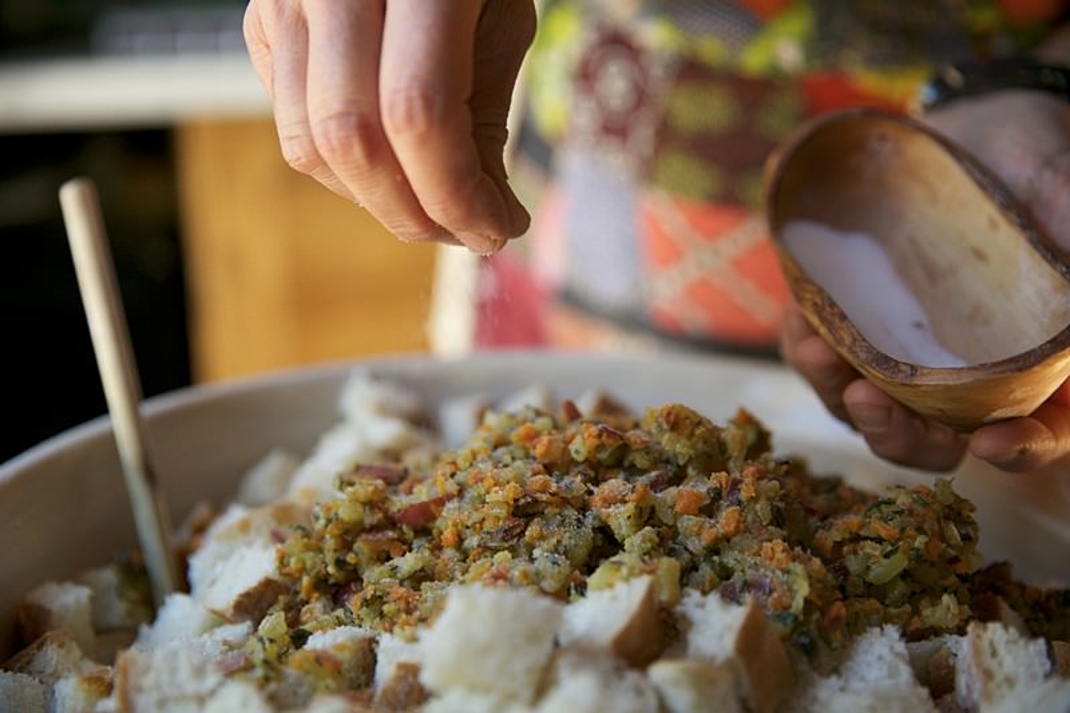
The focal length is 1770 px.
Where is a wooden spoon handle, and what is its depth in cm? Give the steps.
Location: (119, 375)
Opposite edges: (75, 178), (159, 603)
Apparent size = sqrt((159 - 75)^2 + (603 - 178)^2) = 433 px
Physical size: about 12.9 cm
Depth = focal length * physical size / apparent size = 1770 * 12.9 / 433 = 52.7 cm
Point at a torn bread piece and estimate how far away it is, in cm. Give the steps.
Location: (490, 642)
Opposite edges: (420, 662), (559, 622)
Apparent size = sqrt((559 - 420)^2 + (662 - 622)^2) = 145 px
Physical size: about 3.2 cm
Depth = focal length * physical size / apparent size = 1770 * 3.2 / 145 = 39.1 cm
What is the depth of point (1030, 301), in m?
0.48
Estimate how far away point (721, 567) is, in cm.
42.9
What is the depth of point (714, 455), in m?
0.47
